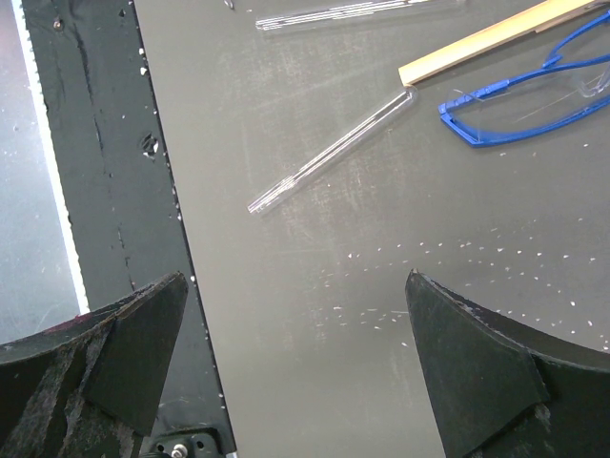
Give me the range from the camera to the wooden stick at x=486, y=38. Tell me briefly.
Roughly 9.4 inches.

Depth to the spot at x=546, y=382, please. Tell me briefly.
Looks like 2.6 inches.

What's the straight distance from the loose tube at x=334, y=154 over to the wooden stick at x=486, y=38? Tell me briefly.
approx 4.9 inches

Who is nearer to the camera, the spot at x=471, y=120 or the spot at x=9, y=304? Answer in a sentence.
The spot at x=471, y=120 is closer.

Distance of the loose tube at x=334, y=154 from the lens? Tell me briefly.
Maybe 11.1 inches.

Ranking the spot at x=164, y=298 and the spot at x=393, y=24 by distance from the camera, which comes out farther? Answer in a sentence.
The spot at x=393, y=24 is deeper.

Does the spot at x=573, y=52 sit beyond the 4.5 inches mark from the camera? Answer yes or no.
Yes

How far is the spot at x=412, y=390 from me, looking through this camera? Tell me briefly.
Somewhere near 10.7 inches.

